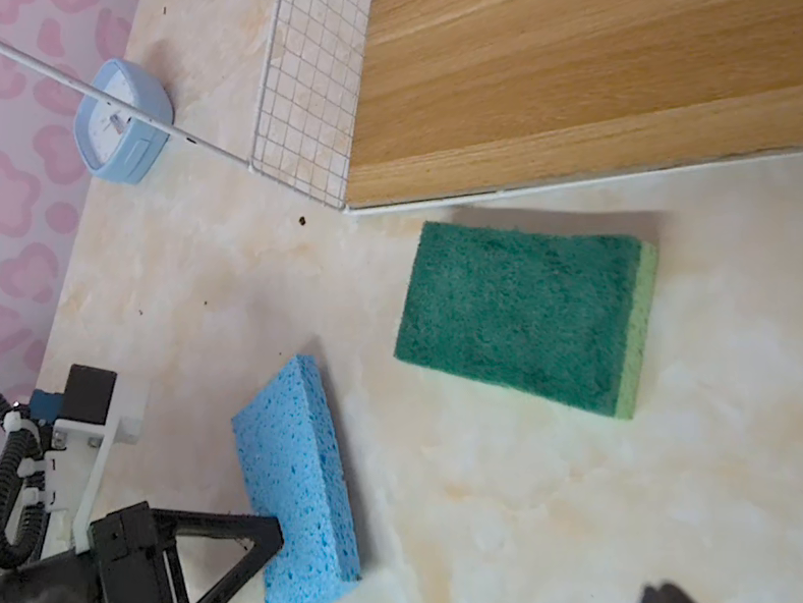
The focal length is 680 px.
So how long's the green sponge seen at (526,312)?
About 116 millimeters.
Estimate the camera's range to the clock.
About 594 millimeters.
